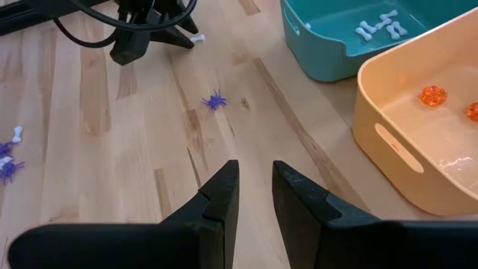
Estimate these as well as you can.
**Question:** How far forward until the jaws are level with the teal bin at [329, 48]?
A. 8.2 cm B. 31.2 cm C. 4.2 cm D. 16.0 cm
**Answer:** D.

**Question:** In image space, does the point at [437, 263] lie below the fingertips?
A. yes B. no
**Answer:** A.

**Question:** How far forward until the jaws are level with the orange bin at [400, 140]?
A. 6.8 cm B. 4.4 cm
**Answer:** A.

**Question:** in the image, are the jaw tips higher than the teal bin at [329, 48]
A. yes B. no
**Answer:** B.

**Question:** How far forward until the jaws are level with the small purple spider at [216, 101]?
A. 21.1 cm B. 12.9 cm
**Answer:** A.

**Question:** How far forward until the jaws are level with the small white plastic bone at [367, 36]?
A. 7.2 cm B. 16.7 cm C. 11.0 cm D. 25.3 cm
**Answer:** D.

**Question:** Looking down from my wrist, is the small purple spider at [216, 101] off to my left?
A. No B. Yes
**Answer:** B.

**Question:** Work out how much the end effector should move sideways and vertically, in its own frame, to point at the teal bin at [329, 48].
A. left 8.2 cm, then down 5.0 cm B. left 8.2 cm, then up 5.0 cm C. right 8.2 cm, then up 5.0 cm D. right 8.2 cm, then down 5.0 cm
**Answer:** C.

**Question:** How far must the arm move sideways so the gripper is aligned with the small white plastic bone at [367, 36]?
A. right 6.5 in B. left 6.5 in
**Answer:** A.

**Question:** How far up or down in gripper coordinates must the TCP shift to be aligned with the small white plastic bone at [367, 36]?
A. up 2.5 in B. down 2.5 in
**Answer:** A.

